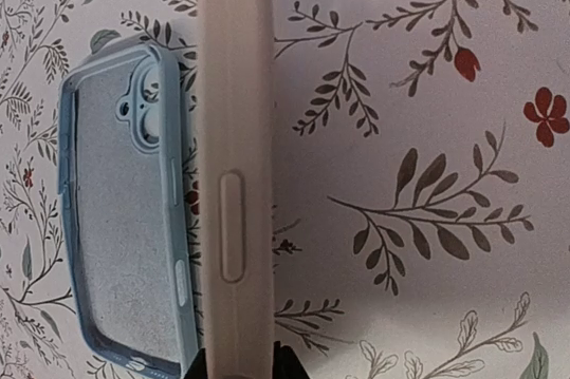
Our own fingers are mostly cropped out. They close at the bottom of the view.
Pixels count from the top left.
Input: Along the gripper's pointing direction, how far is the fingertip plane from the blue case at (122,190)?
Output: 7.7 cm forward.
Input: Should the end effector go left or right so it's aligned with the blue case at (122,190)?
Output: Left for the blue case at (122,190).
